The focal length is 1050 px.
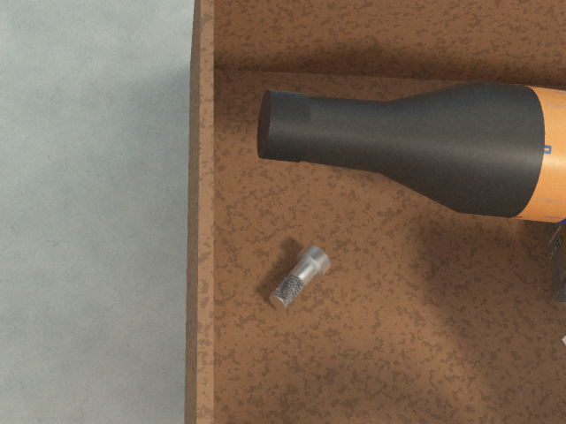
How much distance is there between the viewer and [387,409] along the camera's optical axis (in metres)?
0.471

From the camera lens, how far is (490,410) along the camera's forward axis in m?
0.476

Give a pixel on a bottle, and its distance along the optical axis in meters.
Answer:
(436, 143), 0.443 meters

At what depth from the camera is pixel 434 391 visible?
1.568ft

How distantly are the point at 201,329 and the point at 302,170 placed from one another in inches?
7.75

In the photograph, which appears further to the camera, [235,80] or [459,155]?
[235,80]

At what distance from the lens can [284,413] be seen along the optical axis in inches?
18.25

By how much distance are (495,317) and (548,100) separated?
111mm

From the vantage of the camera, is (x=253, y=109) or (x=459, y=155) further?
(x=253, y=109)

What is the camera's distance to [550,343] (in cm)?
49.8

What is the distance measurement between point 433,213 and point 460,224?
0.047 ft

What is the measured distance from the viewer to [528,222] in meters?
0.535

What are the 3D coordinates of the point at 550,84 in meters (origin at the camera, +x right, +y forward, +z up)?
(0.149, 0.585, 0.071)

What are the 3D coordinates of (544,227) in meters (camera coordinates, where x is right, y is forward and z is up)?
(0.133, 0.534, -0.008)

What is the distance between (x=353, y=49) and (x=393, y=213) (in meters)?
0.093

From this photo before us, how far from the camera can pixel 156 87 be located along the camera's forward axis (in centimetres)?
55.6

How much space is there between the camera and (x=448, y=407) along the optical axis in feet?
1.557

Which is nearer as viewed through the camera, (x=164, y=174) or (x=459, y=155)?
(x=459, y=155)
